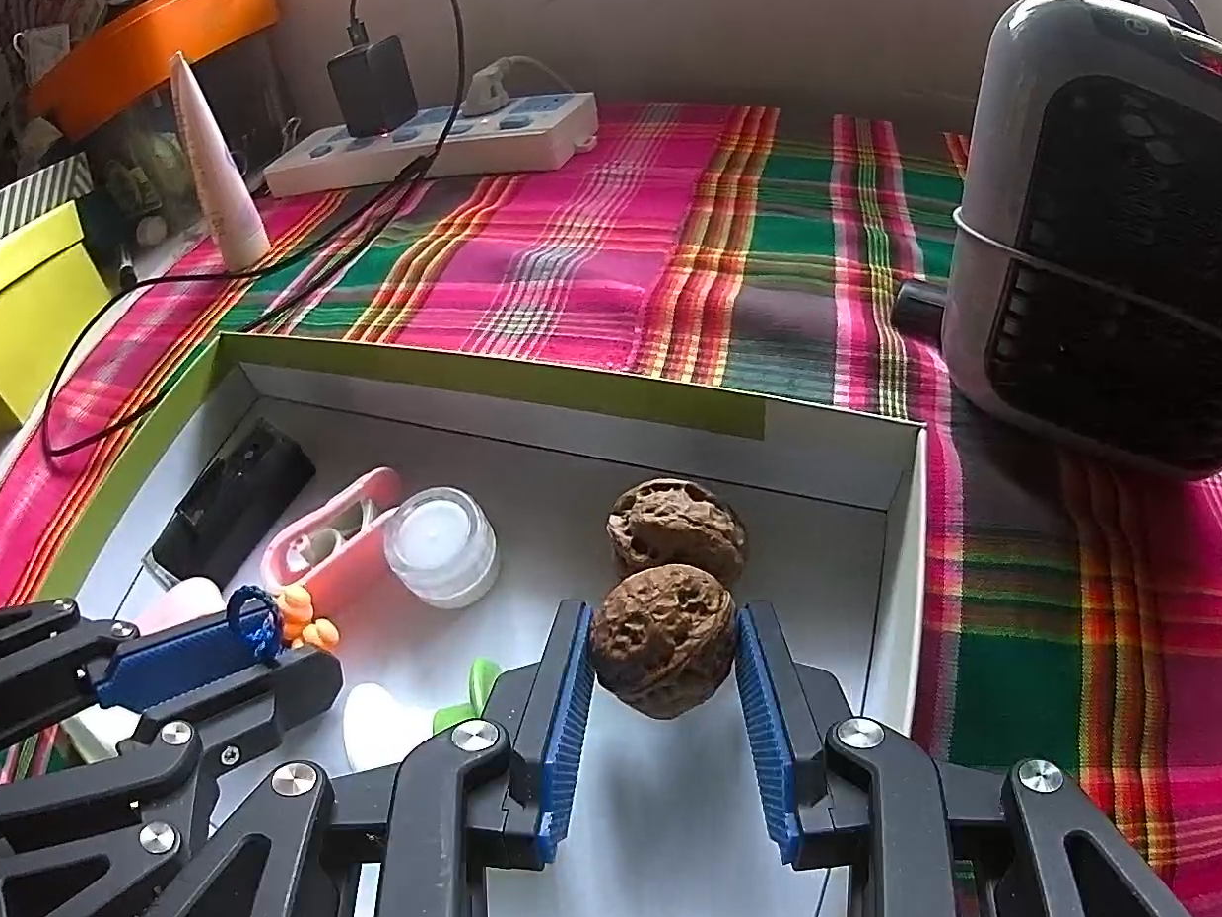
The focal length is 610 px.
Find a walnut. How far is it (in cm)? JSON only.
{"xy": [665, 626], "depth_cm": 10.6}
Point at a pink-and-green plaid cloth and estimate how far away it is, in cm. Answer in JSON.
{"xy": [1164, 649], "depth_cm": 11.9}
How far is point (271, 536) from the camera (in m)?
0.166
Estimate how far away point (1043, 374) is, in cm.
14.3
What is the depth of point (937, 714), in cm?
12.2
